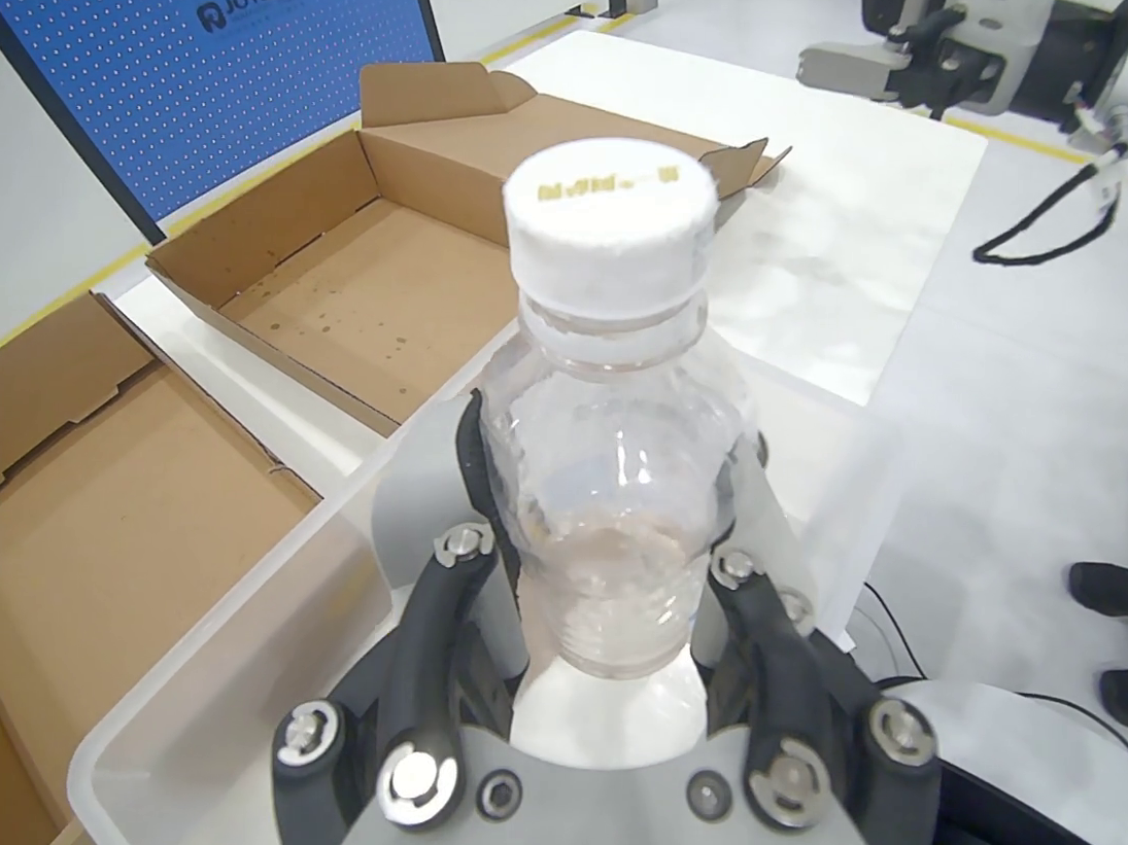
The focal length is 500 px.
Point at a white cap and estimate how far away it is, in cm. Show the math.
Pixel: (611, 222)
Edge pixels: (508, 230), (712, 230)
Span in the image = 712 - 508 = 204 px
True span ≈ 3.0 cm
Distance from the camera = focal length × true span / span in the image = 500 × 3.0 / 204 = 7.4 cm
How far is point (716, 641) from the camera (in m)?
0.092
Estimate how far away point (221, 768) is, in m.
0.207
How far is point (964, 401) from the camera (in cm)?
125.1
